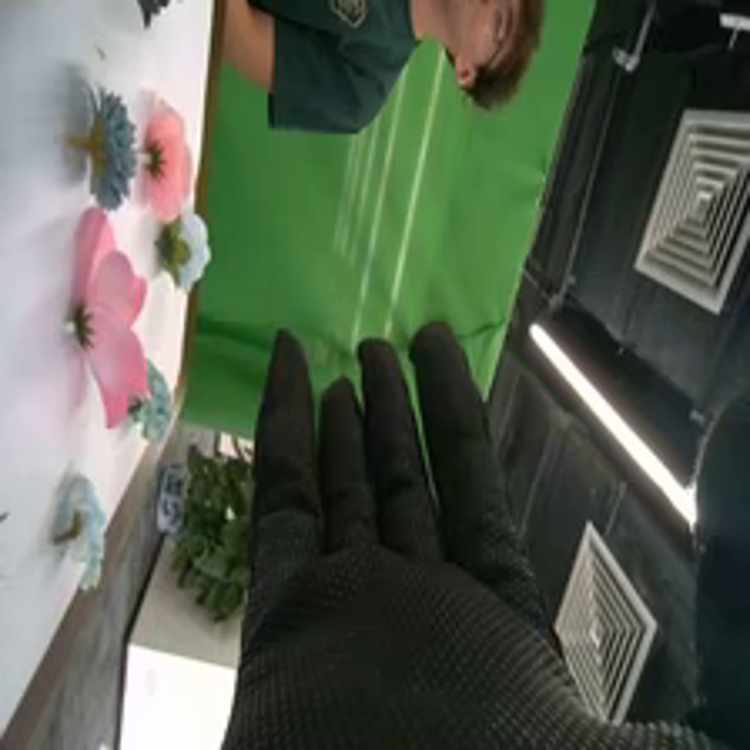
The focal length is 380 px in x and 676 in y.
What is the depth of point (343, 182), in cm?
143.4
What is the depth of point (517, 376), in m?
2.998
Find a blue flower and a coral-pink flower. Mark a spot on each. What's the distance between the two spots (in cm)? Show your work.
Blue flower: pixel (82, 520), depth ≈ 23.7 cm
Coral-pink flower: pixel (108, 299), depth ≈ 21.6 cm
Offset across the image ≈ 8.3 cm
Depth offset = 23.7 - 21.6 = 2.1 cm
Total distance = √(offset across the image² + depth offset²) = √(8.3² + 2.1²) = 8.6 cm
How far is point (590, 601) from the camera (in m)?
2.196
